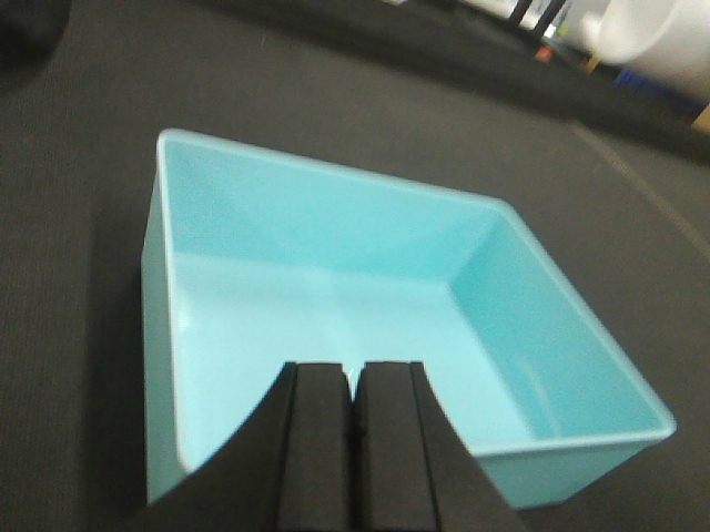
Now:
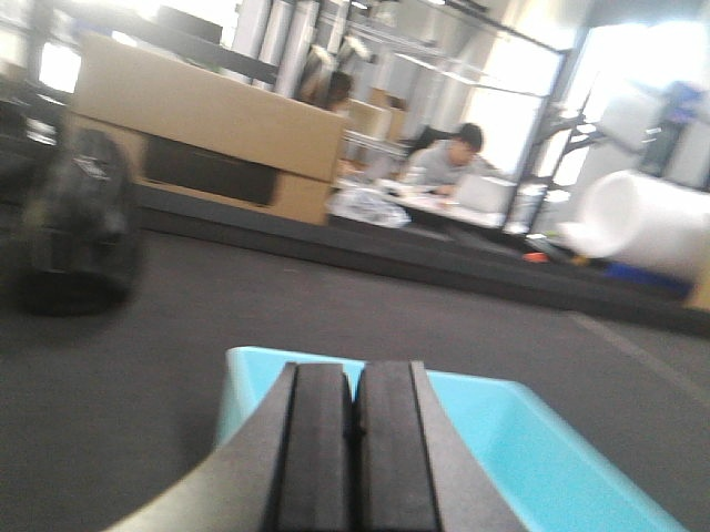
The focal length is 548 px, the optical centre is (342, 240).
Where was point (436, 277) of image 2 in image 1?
[432, 68]
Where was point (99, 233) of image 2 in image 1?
out of view
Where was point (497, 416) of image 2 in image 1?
[476, 241]
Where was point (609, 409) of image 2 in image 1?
[591, 234]
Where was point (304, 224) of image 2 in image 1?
out of view
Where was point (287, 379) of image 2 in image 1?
on the gripper
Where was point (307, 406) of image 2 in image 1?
on the gripper
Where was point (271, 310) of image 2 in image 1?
[230, 88]
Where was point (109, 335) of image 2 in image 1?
[13, 98]
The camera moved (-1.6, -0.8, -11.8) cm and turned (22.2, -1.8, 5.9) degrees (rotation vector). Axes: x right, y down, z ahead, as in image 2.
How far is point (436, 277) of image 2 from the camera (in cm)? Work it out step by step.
Same point in image 1: (432, 68)
Lens distortion: small
Corrected for the turn = (432, 68) rotated by (-22.2, 1.8, -5.9) degrees = (439, 276)
Disparity in x = 439 - 436 = 3 px, too small to triangulate
Estimated depth ≈ 123.8 cm
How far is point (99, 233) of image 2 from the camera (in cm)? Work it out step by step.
Same point in image 1: out of view, so can't triangulate
Estimated depth ≈ 61.8 cm
